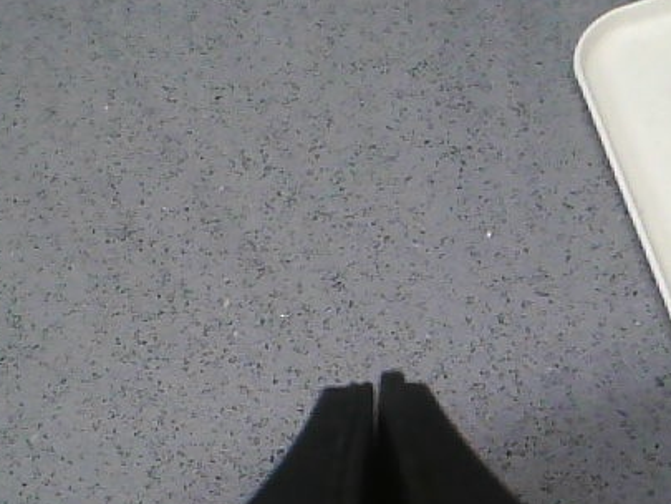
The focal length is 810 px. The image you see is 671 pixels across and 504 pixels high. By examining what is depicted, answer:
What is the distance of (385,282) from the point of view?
1.366 ft

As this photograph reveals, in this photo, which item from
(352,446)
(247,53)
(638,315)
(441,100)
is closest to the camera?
(352,446)

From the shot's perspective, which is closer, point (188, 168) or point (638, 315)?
point (638, 315)

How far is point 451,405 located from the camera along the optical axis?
37.8cm

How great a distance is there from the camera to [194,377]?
0.423 m

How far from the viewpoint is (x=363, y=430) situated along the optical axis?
108 mm

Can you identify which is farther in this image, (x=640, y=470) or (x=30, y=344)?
(x=30, y=344)

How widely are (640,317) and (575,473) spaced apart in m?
0.078

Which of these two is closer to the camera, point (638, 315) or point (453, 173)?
point (638, 315)

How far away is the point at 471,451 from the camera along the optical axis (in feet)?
0.321

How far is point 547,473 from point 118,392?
22.2cm

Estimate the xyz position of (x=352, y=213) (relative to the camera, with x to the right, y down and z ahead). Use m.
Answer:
(0.009, -0.021, 0.441)

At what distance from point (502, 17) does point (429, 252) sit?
6.10 inches

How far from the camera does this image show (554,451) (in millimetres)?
355

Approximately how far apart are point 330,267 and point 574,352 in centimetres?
13.2

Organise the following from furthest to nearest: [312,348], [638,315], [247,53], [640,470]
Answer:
[247,53]
[312,348]
[638,315]
[640,470]

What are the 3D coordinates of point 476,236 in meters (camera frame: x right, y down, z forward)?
(0.072, -0.008, 0.413)

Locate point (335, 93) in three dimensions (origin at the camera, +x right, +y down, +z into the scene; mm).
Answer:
(0, -94, 481)

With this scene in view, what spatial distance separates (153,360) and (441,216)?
170 millimetres

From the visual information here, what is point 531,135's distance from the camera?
430mm

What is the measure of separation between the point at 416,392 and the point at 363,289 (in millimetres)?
300

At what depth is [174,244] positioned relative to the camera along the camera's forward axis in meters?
0.464

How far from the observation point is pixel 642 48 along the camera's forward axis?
0.430 meters
